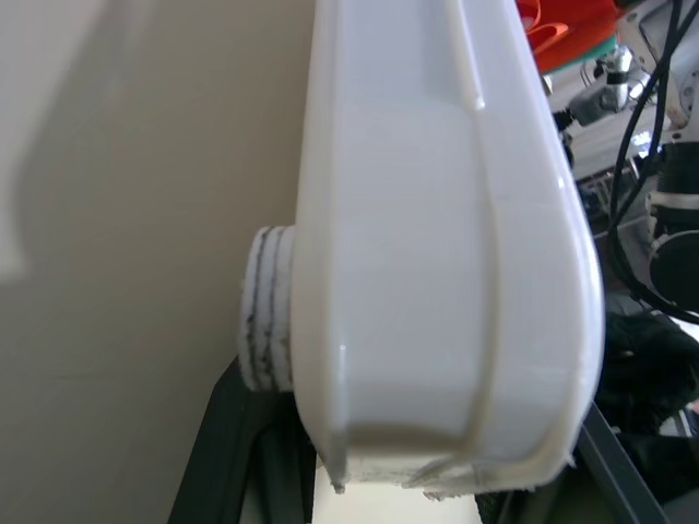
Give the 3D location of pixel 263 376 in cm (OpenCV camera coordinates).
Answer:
(-1.2, 1.6, 5.9)

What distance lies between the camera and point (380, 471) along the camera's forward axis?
0.205ft

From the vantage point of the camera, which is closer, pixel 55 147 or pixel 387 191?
pixel 387 191

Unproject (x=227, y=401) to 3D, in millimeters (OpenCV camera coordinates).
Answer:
(-19, 21, 66)

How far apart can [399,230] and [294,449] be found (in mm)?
39

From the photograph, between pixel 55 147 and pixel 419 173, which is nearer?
pixel 419 173

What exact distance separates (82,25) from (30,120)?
0.087ft

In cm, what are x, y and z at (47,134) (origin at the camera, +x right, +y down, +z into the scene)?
(-5.6, -2.4, 7.9)

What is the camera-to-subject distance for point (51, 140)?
0.079 m

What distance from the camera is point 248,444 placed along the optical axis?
0.061 metres

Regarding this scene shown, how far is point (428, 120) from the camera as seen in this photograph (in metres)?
0.059

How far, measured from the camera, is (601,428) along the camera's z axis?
0.213 ft

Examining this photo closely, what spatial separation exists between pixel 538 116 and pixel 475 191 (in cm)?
1.6

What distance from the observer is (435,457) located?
0.059m

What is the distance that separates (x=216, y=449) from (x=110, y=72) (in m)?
0.080

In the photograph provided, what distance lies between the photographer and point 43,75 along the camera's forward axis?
0.080 metres

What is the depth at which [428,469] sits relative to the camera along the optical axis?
0.204 feet

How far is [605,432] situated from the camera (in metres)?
0.065

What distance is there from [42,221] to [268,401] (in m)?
0.052

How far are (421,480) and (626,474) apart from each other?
29 mm
